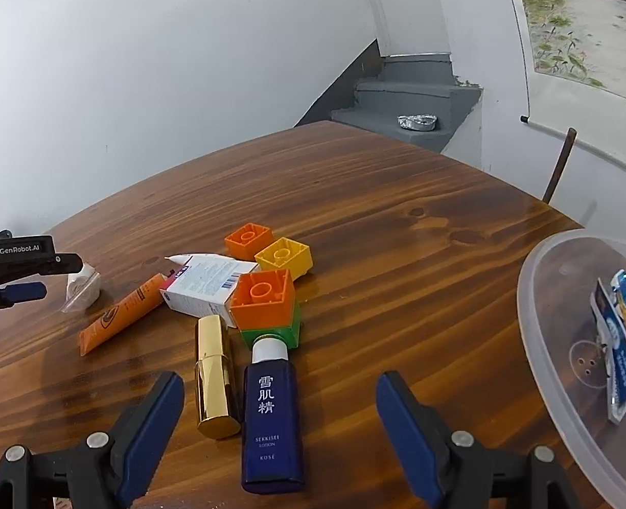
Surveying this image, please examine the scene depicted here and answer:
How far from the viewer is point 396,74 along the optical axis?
1.789 metres

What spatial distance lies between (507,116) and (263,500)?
1.495 m

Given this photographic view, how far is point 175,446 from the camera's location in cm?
14.0

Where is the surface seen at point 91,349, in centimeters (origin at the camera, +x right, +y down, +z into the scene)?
(-19.1, 7.8, 21.3)

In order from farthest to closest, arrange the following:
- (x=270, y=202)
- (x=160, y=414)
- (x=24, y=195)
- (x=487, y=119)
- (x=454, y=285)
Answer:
(x=24, y=195), (x=487, y=119), (x=270, y=202), (x=454, y=285), (x=160, y=414)

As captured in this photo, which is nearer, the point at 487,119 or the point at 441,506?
the point at 441,506

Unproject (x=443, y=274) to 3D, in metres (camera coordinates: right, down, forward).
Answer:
(0.100, 0.013, 0.225)

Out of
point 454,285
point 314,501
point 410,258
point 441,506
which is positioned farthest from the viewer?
point 410,258

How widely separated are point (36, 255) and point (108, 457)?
0.187 metres

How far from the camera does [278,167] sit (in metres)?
0.519

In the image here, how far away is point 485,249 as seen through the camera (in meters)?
0.241

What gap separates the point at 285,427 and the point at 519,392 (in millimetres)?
128

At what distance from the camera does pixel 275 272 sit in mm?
190

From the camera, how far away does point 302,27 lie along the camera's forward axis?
160.3 cm

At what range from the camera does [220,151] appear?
0.758 metres

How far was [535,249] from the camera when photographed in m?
0.178

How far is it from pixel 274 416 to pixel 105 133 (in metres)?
2.020

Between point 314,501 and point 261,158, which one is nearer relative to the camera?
point 314,501

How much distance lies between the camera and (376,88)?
1680mm

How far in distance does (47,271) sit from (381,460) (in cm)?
27.5

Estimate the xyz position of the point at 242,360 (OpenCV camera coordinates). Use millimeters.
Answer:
(-44, 67, 190)

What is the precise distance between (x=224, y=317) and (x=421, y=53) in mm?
1905

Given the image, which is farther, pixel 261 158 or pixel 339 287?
pixel 261 158
